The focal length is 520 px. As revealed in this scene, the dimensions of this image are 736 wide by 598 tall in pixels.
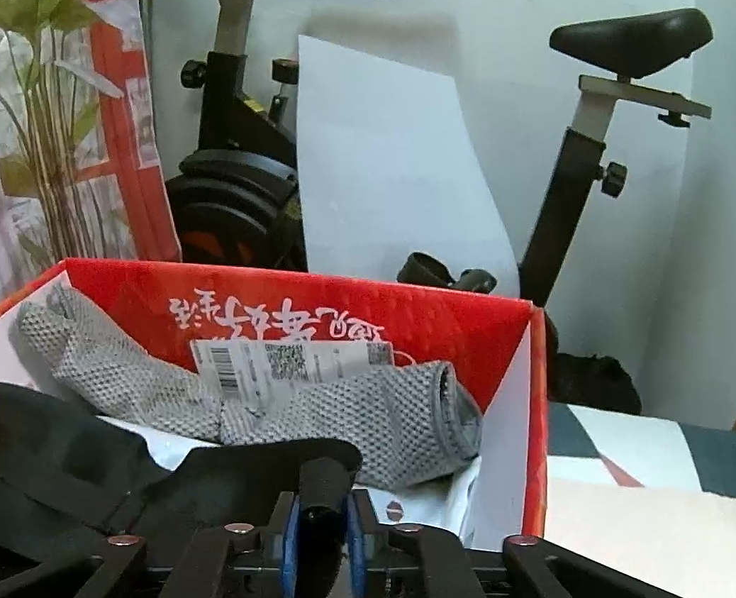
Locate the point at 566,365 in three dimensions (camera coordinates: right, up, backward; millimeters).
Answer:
(436, -134, -1102)

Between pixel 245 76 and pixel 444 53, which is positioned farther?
pixel 444 53

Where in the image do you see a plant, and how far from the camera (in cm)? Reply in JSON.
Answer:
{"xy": [41, 96], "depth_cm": 55.6}

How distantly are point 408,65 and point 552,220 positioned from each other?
45.3 cm

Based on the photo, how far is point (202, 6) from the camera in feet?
3.231

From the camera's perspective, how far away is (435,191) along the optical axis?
2.822ft

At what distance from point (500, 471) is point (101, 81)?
2.417 feet

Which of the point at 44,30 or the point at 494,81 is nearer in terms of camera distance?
the point at 44,30

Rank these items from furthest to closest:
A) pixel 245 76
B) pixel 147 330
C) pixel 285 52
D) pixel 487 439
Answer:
pixel 285 52, pixel 245 76, pixel 147 330, pixel 487 439

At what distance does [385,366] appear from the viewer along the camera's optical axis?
290 mm

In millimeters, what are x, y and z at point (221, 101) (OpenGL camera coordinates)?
(-242, 347, -850)

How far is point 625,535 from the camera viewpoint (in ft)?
0.901

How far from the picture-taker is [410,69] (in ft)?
3.021

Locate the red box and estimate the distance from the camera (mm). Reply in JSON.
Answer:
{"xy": [530, 380], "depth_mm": 211}

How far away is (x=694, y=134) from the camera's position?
0.848 meters

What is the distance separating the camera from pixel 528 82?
37.37 inches

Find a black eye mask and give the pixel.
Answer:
(62, 472)

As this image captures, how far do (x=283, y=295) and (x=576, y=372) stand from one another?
0.952 metres

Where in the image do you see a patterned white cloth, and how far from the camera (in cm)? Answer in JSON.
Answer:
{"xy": [700, 522], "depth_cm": 27.7}

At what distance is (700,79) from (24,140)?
43.24 inches

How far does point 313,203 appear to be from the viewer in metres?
0.793
